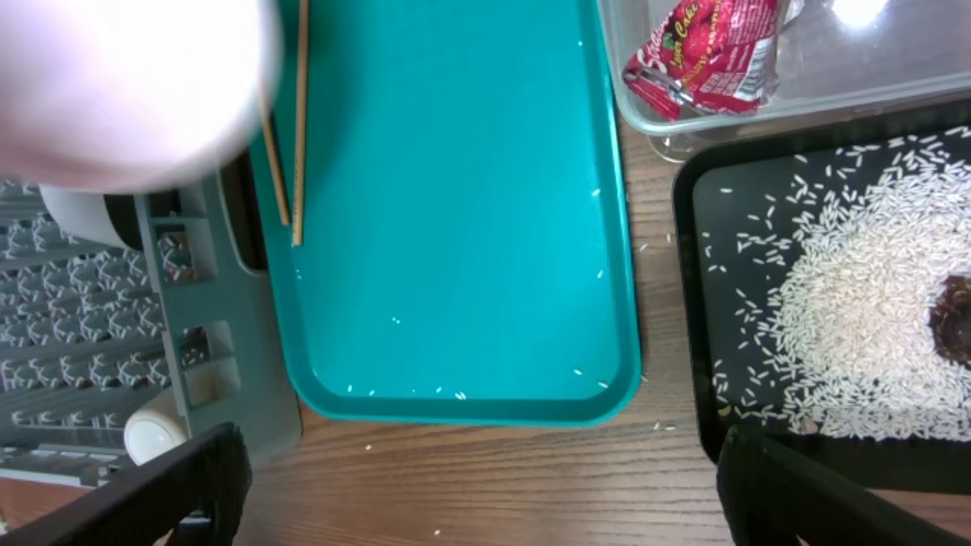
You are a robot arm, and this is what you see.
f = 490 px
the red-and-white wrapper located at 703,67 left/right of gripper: right
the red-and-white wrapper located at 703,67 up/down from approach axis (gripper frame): up by 6.3 cm
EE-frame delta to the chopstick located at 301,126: left by 15.1 cm, up by 1.1 cm and forward by 34.5 cm
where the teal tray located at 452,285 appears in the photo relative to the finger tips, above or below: above
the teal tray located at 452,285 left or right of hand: left
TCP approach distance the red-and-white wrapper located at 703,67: 16.1 cm
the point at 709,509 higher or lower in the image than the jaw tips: lower
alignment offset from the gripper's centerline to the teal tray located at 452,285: left by 2.3 cm and down by 9.4 cm
